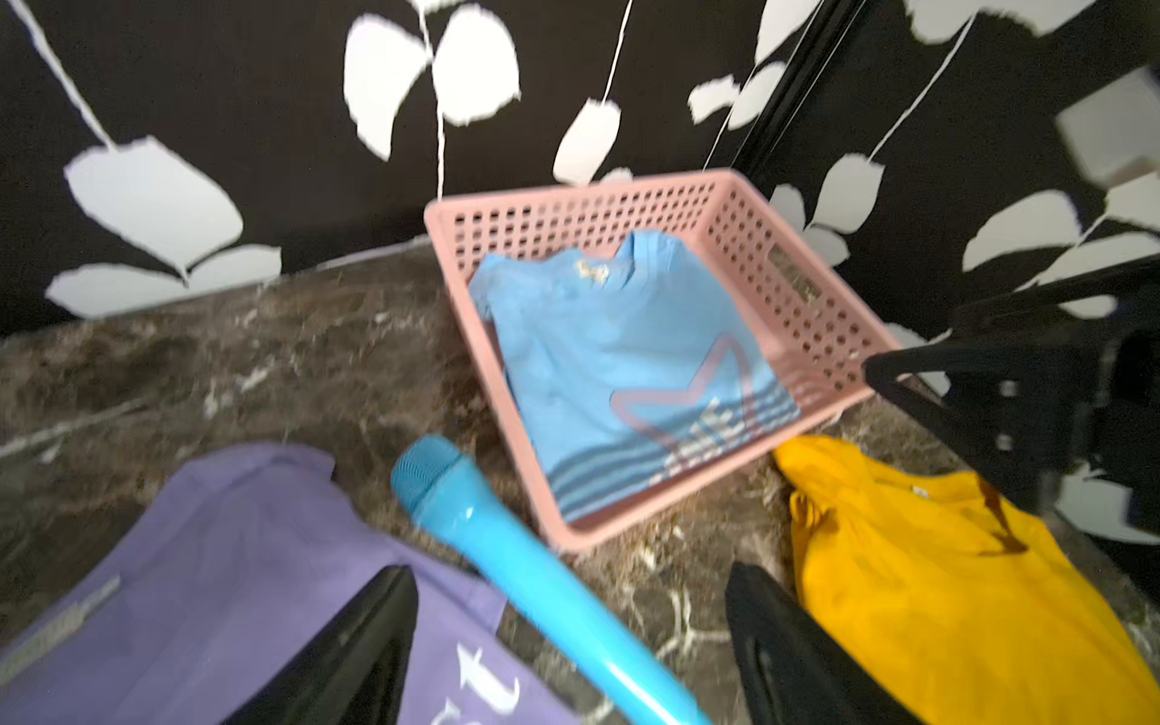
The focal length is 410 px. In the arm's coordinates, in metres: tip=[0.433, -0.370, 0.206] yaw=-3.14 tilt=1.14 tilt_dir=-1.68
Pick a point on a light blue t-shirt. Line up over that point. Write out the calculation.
Light blue t-shirt: pixel (642, 381)
Going straight down, the gripper lands at: (501, 645)
Gap right in the image ≈ 0.095 m
Gap up in the image ≈ 0.168 m
Image right, in the arm's axes = (cos(yaw), sin(yaw)) = (cos(-3.14), sin(-3.14)) = (-1.000, -0.002)
Image up, in the arm's axes = (-sin(yaw), cos(yaw)) = (0.002, -1.000)
Move = gap right × image right + gap up × image up = 0.095 × (-1.000, -0.002) + 0.168 × (0.002, -1.000) = (-0.095, -0.168) m
New position = tip + move = (0.433, -0.370) + (-0.095, -0.168) = (0.338, -0.538) m
Distance to move = √((-0.095)² + (-0.168)²) = 0.193 m
Already lined up (within 0.02 m)? 0.193 ≥ 0.02, so no
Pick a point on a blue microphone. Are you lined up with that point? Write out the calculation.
Blue microphone: pixel (441, 487)
Going straight down, the gripper lands at: (501, 645)
Gap right in the image ≈ -0.046 m
Gap up in the image ≈ 0.070 m
Image right, in the arm's axes = (cos(yaw), sin(yaw)) = (cos(-3.14), sin(-3.14)) = (-1.000, -0.002)
Image up, in the arm's axes = (-sin(yaw), cos(yaw)) = (0.002, -1.000)
Move = gap right × image right + gap up × image up = -0.046 × (-1.000, -0.002) + 0.070 × (0.002, -1.000) = (0.046, -0.070) m
New position = tip + move = (0.433, -0.370) + (0.046, -0.070) = (0.479, -0.440) m
Distance to move = √(0.046² + (-0.070)²) = 0.084 m
Lined up (within 0.02 m)? 0.084 ≥ 0.02, so no
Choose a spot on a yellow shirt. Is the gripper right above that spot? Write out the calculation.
Yellow shirt: pixel (940, 585)
Going straight down, the gripper lands at: (501, 645)
Gap right in the image ≈ 0.327 m
Gap up in the image ≈ 0.037 m
Image right, in the arm's axes = (cos(yaw), sin(yaw)) = (cos(-3.14), sin(-3.14)) = (-1.000, -0.002)
Image up, in the arm's axes = (-sin(yaw), cos(yaw)) = (0.002, -1.000)
Move = gap right × image right + gap up × image up = 0.327 × (-1.000, -0.002) + 0.037 × (0.002, -1.000) = (-0.327, -0.038) m
New position = tip + move = (0.433, -0.370) + (-0.327, -0.038) = (0.106, -0.408) m
Distance to move = √((-0.327)² + (-0.038)²) = 0.329 m
Lined up (within 0.02 m)? 0.329 ≥ 0.02, so no
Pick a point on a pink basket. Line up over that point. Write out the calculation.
Pink basket: pixel (815, 328)
Going straight down, the gripper lands at: (501, 645)
Gap right in the image ≈ 0.264 m
Gap up in the image ≈ 0.229 m
Image right, in the arm's axes = (cos(yaw), sin(yaw)) = (cos(-3.14), sin(-3.14)) = (-1.000, -0.002)
Image up, in the arm's axes = (-sin(yaw), cos(yaw)) = (0.002, -1.000)
Move = gap right × image right + gap up × image up = 0.264 × (-1.000, -0.002) + 0.229 × (0.002, -1.000) = (-0.264, -0.230) m
New position = tip + move = (0.433, -0.370) + (-0.264, -0.230) = (0.169, -0.600) m
Distance to move = √((-0.264)² + (-0.230)²) = 0.350 m
Already lined up (within 0.02 m)? 0.350 ≥ 0.02, so no
